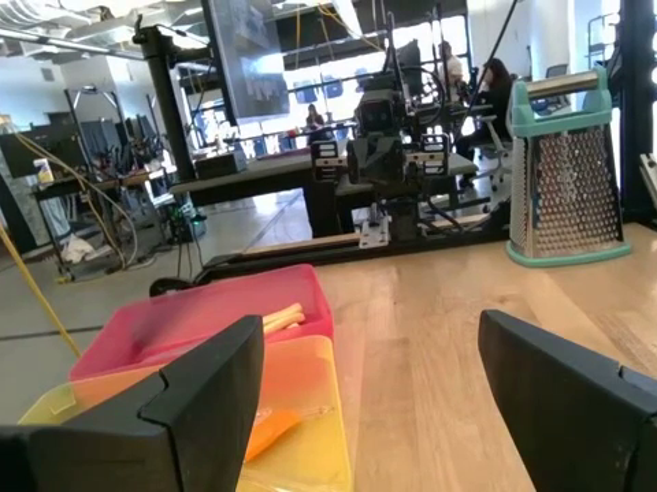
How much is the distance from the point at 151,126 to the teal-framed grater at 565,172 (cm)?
528.5 cm.
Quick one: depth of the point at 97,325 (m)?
3.095 m.
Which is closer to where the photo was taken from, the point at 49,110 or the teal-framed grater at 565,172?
The teal-framed grater at 565,172.
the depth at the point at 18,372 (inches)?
101.6 in.
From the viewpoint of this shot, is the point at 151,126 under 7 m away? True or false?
True.
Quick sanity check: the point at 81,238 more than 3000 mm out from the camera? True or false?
True.
